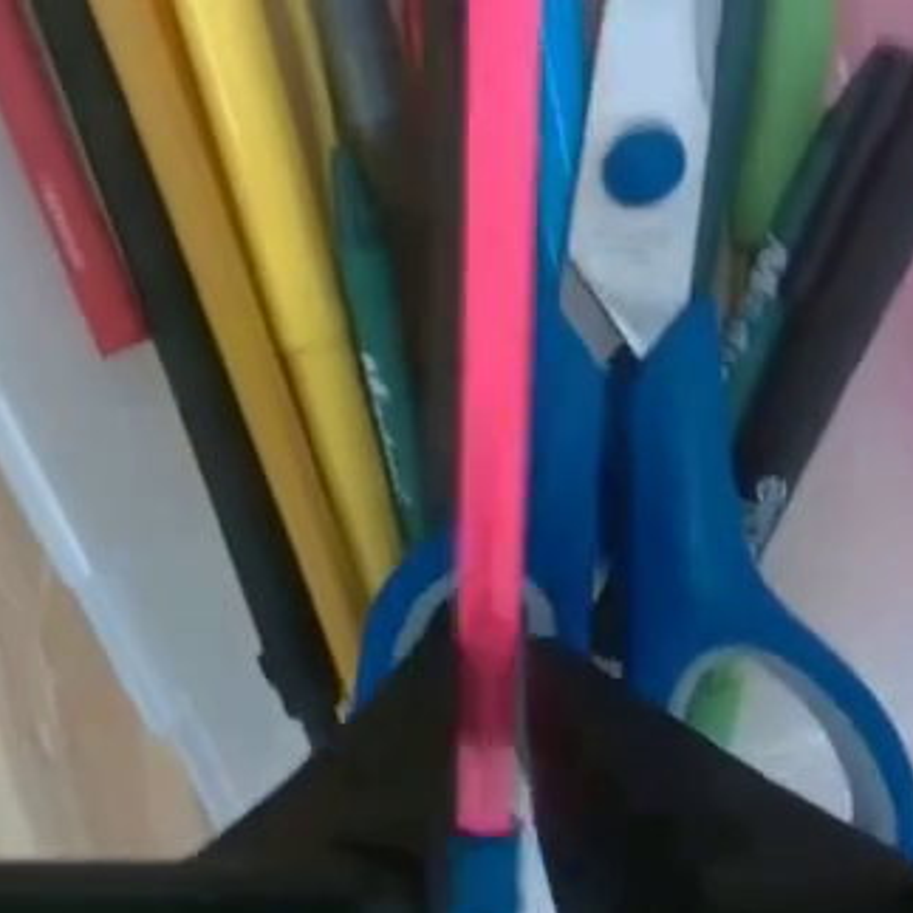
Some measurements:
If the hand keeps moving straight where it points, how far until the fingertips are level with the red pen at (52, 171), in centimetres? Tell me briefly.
4.0 centimeters more.
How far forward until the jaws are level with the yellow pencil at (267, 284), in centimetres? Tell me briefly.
3.4 centimeters from the fingertips.
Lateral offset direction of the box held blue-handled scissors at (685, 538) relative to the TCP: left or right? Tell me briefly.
From what I can see, right.
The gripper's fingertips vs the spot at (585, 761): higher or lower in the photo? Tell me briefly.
In the photo, the gripper's fingertips appear higher than the spot at (585, 761).
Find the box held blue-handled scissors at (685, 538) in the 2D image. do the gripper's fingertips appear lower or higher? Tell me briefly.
The gripper's fingertips are lower in the 2D image.
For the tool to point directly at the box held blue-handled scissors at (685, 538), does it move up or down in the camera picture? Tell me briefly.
Up, toward the box held blue-handled scissors at (685, 538).
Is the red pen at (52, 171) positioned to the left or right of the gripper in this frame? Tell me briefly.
Hmm, left.
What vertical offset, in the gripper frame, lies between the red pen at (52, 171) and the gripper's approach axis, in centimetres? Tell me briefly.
Around 5.6 centimeters up, I think.
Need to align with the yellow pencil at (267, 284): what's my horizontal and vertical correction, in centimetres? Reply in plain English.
Needs 2.9 centimeters to the left and 4.1 centimeters up to point at the yellow pencil at (267, 284).
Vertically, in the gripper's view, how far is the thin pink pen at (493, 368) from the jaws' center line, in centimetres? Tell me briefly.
The thin pink pen at (493, 368) is 3.6 centimeters up.
